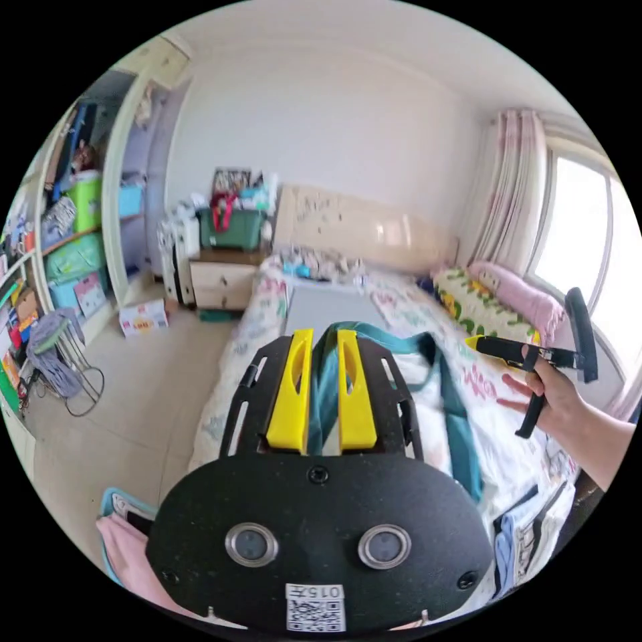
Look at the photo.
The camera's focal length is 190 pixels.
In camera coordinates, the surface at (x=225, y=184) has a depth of 5.5ft.
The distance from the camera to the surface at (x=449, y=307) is 5.3ft.
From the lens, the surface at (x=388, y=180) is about 6.2ft away.
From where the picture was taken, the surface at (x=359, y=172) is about 6.0ft away.
